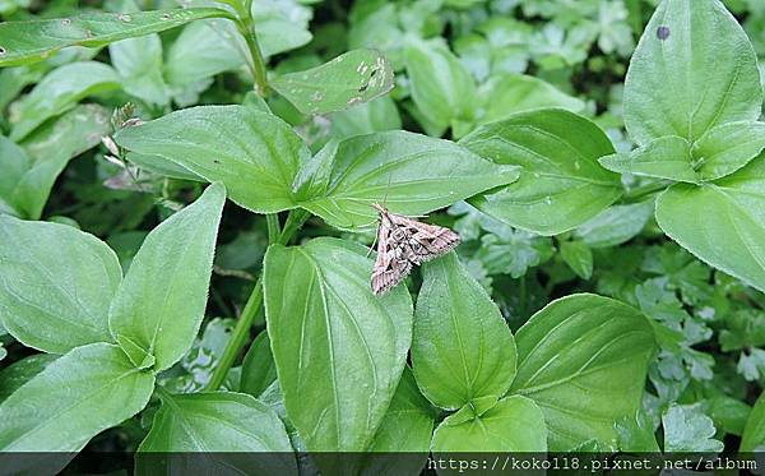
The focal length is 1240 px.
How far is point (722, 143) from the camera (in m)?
0.264
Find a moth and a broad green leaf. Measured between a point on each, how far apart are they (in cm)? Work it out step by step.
Moth: pixel (406, 246), depth ≈ 24.4 cm
Broad green leaf: pixel (402, 176), depth ≈ 25.9 cm
Difference across the image ≈ 1.5 cm
Depth difference = 25.9 - 24.4 = 1.5 cm
Total distance = √(difference across the image² + depth difference²) = √(1.5² + 1.5²) = 2.1 cm
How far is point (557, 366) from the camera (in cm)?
26.0
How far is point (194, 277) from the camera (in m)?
0.240
